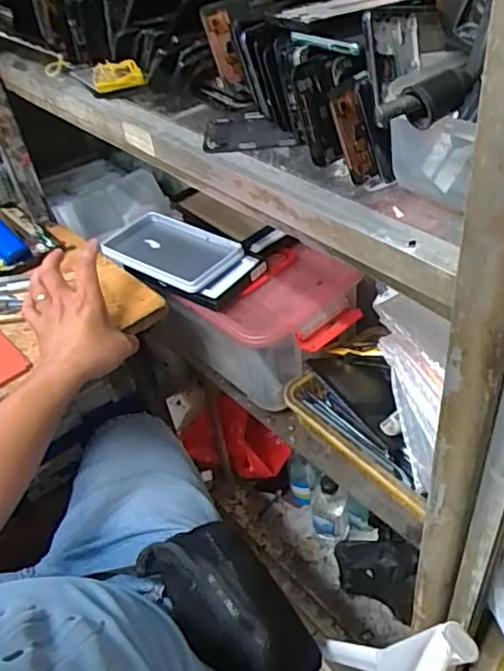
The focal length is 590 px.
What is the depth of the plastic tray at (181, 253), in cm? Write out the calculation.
Opposite edges: (101, 245), (244, 255)
True span ≈ 19.2 cm
Span in pixels = √((244 - 101)² + (255 - 245)²) = 143 px
Distance from the camera = focal length · true span / span in pixels = 590 · 19.2 / 143 = 79.2 cm
